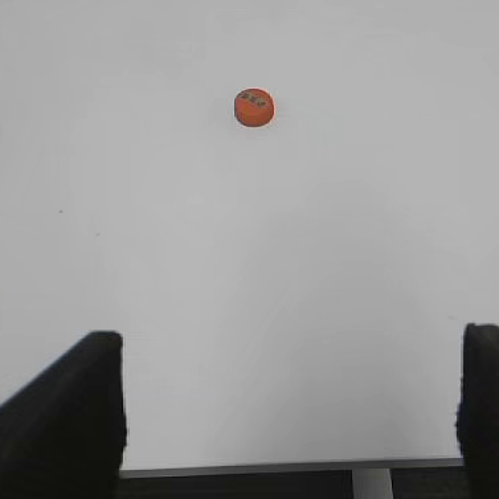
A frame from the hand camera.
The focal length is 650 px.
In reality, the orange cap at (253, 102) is 2.8 centimetres wide.
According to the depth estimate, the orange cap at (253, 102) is 47.1 centimetres from the camera.
